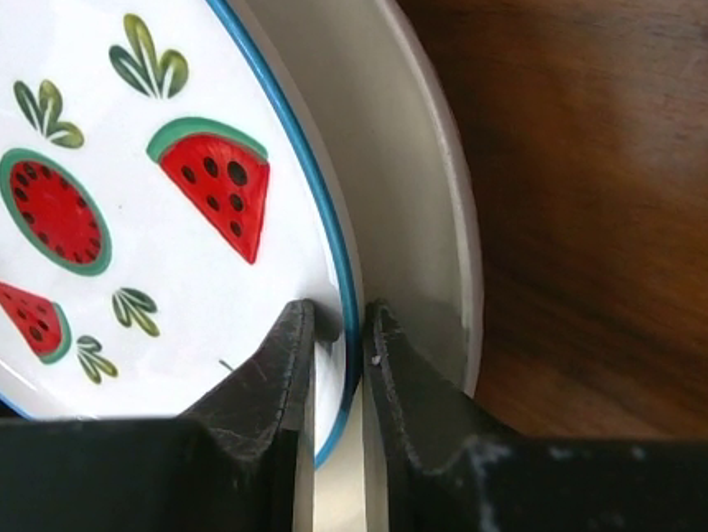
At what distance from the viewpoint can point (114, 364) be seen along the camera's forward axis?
0.21 m

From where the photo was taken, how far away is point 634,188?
13.9 centimetres

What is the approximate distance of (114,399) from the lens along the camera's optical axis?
0.22 m

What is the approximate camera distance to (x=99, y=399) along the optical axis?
0.745 ft

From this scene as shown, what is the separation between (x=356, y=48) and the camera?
0.13 m

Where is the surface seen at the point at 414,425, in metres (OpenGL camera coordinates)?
(0.007, -0.019, -0.078)

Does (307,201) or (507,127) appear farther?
(507,127)

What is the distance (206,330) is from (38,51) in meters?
0.08

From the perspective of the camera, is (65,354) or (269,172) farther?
(65,354)

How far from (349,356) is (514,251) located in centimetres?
5.6

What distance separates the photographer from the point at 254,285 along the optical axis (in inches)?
6.17

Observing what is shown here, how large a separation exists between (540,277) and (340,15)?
8.0cm

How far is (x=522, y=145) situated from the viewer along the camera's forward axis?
0.15 metres

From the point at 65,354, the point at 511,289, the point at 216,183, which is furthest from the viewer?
the point at 65,354

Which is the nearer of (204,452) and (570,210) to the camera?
(204,452)

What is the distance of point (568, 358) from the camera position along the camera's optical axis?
16.3cm

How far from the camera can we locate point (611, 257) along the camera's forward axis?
14.7 cm

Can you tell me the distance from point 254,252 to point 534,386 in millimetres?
82

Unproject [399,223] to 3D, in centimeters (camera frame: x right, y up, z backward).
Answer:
(0.9, 0.9, -13.3)

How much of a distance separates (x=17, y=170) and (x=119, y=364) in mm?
69

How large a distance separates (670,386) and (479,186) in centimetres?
6.4

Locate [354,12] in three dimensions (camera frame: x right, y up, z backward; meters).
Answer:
(0.000, 0.049, -0.124)

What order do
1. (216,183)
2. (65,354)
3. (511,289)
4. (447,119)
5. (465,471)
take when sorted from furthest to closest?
1. (65,354)
2. (511,289)
3. (216,183)
4. (447,119)
5. (465,471)
